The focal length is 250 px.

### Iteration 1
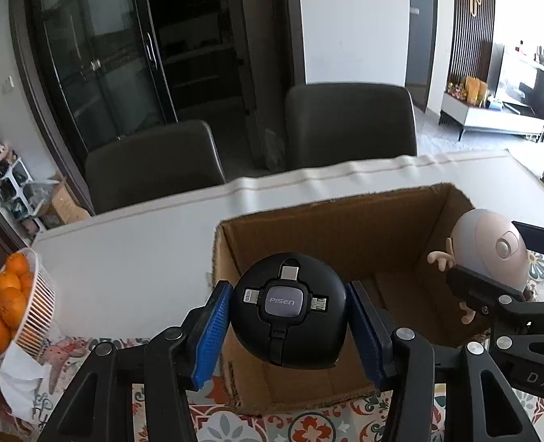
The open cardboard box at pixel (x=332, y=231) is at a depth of 22.6 cm.
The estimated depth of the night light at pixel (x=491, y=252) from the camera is 10.3 cm.
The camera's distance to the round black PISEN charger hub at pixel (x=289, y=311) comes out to 9.8 cm.
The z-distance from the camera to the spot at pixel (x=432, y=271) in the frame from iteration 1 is 26.5 cm.
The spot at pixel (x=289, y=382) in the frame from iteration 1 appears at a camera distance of 23.8 cm.

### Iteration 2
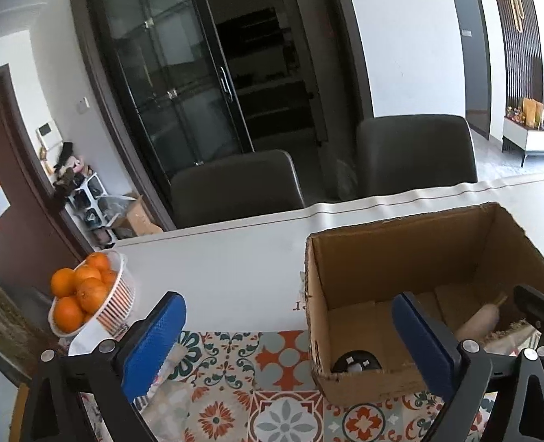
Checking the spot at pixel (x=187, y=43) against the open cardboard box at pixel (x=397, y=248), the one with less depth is the open cardboard box at pixel (x=397, y=248).

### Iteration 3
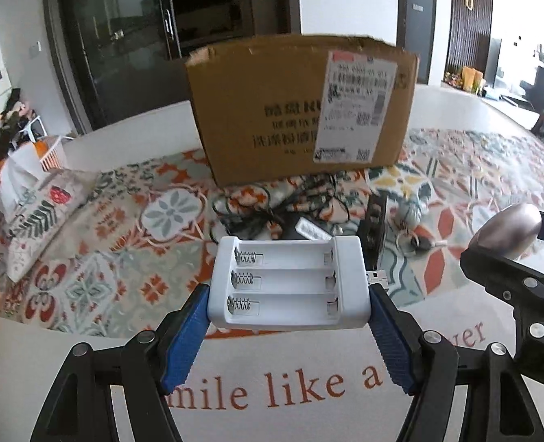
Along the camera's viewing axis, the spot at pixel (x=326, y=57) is 19.0 cm out.
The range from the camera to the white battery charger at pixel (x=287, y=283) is 12.2 cm.
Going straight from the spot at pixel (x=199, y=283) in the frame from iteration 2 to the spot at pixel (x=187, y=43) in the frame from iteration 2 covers 135.0 cm.
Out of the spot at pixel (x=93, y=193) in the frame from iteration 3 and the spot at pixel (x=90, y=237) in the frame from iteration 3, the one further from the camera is the spot at pixel (x=93, y=193) in the frame from iteration 3.

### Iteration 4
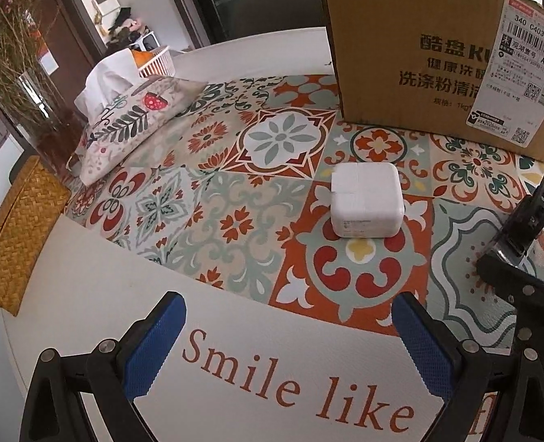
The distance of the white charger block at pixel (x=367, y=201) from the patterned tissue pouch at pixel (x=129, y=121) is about 32.4 cm.

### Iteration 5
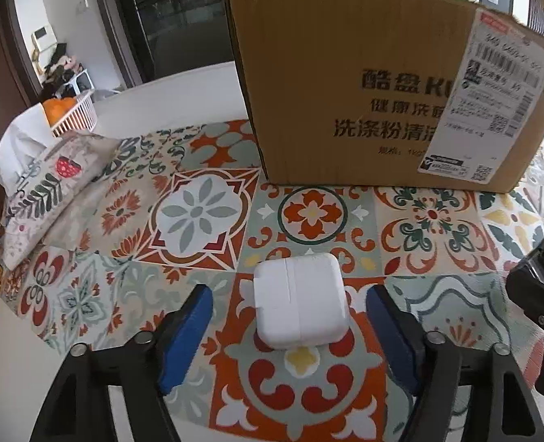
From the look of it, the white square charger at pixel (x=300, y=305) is 11.2 cm from the camera.
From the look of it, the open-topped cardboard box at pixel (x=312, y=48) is 10.7 cm from the camera.
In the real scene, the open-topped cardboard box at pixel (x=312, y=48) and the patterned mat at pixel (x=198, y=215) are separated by 14.8 cm, point to point.
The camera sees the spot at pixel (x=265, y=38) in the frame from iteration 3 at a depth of 28.5 cm.

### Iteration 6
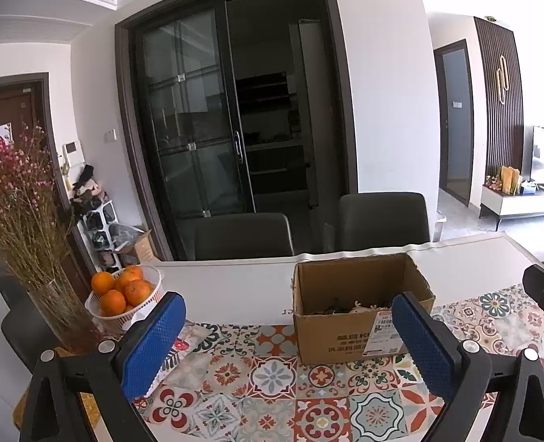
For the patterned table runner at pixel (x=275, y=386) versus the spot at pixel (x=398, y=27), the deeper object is the spot at pixel (x=398, y=27).
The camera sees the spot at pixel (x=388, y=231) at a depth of 90.6 cm.
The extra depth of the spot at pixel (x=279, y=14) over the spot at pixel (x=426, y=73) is 116.2 cm.
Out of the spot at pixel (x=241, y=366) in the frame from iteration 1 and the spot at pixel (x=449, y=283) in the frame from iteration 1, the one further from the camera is the spot at pixel (x=241, y=366) in the frame from iteration 1.
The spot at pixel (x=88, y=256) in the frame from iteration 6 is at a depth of 175.4 cm.
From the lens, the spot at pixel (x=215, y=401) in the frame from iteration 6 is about 37.6 cm away.
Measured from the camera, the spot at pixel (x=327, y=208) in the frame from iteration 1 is 20.7 cm away.
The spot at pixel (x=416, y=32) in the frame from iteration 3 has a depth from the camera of 238.3 cm.
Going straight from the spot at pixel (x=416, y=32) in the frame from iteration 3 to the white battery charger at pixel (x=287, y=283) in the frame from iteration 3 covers 410.0 cm.
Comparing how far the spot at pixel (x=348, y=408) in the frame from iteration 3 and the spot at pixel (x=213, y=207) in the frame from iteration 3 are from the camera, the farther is the spot at pixel (x=213, y=207) in the frame from iteration 3.
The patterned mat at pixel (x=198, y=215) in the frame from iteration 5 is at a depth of 19.8 cm.
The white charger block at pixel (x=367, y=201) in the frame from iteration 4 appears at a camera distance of 13.7 cm.
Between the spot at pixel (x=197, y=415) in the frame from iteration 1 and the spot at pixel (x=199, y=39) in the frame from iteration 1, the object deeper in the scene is the spot at pixel (x=199, y=39) in the frame from iteration 1.
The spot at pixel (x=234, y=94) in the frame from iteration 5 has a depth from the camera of 34.6 cm.
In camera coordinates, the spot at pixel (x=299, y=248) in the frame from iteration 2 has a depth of 47.6 cm.
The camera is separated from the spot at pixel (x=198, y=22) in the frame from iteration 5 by 48.3 cm.
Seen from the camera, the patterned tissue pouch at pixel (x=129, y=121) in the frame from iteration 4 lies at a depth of 29.0 cm.
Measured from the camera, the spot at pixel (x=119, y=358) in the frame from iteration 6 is 6.5 cm away.
